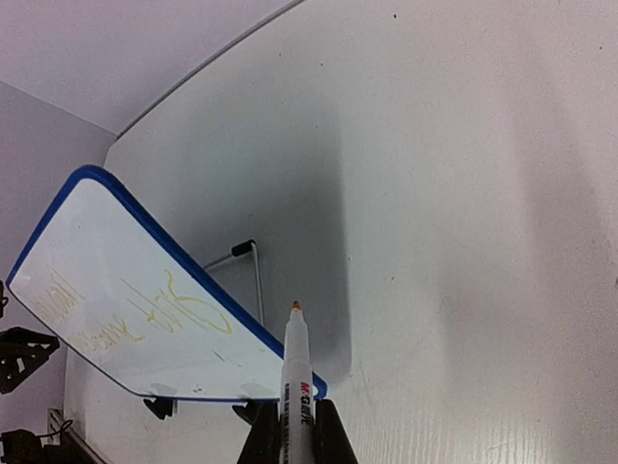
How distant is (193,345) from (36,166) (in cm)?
80.1

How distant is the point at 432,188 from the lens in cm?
25.2

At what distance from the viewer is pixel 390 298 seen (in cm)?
24.9

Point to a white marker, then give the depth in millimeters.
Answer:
[296,398], 96 millimeters

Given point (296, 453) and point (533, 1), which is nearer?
point (296, 453)

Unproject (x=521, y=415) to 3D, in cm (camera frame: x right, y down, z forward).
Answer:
(12.9, 11.0, 16.8)

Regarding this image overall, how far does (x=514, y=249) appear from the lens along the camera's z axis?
0.203m

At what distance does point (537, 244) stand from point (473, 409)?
4.41 inches

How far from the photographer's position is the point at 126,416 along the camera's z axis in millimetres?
429

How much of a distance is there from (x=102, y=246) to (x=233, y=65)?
44.3cm

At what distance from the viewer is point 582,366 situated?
0.154 m

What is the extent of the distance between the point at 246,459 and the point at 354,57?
14.74 inches

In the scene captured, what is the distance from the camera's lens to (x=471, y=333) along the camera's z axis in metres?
0.205

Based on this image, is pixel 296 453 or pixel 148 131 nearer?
pixel 296 453

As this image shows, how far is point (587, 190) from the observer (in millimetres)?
179

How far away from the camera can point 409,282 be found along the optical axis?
243 millimetres

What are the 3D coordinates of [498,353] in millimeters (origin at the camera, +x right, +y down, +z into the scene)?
(118, 75, 190)

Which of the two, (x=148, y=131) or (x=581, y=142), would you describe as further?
(x=148, y=131)
